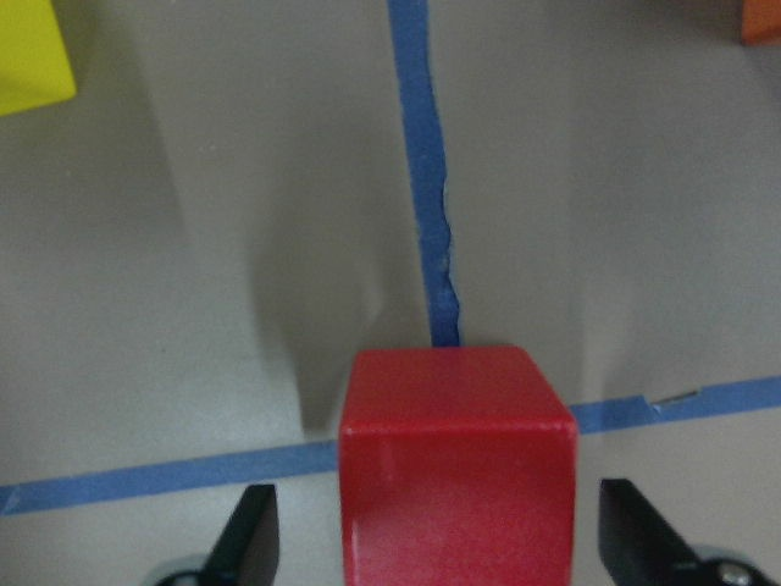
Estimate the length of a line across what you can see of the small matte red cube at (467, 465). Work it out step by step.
Real size: about 4.8 cm
Opposite edges: (338, 465), (576, 465)
Size in the image = 576 - 338 = 238 px
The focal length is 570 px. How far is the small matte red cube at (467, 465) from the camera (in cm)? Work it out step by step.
Depth = focal length * real size / size in the image = 570 * 4.8 / 238 = 11.5 cm
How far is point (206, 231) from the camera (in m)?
0.153
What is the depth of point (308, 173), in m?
0.149
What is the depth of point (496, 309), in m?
0.158
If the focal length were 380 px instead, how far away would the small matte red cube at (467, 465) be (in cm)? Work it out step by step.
Depth = focal length * real size / size in the image = 380 * 4.8 / 238 = 7.7 cm
